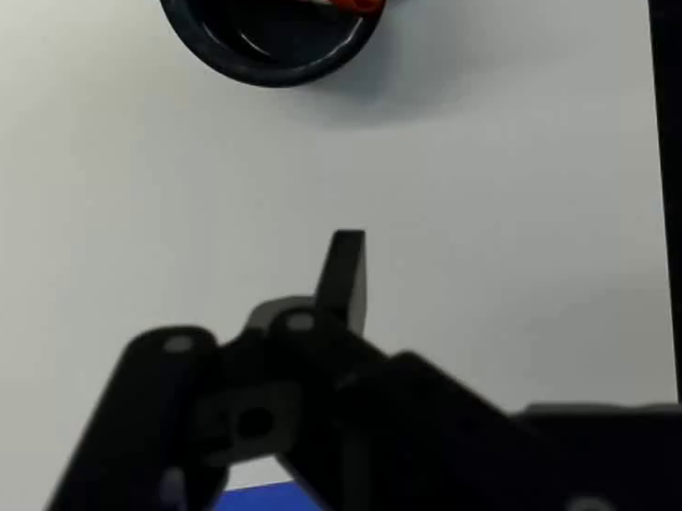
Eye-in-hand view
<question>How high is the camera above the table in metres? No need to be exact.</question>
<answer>0.41 metres</answer>
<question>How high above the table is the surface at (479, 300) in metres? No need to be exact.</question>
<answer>0.00 metres</answer>
